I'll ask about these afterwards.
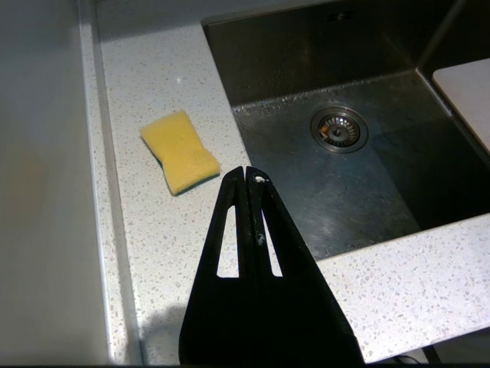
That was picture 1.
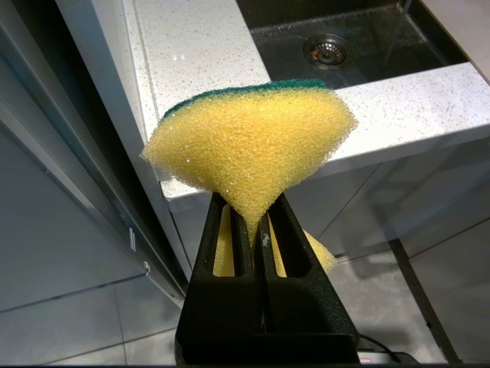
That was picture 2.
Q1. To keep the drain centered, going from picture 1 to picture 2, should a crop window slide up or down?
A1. up

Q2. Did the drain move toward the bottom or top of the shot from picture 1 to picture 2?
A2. top

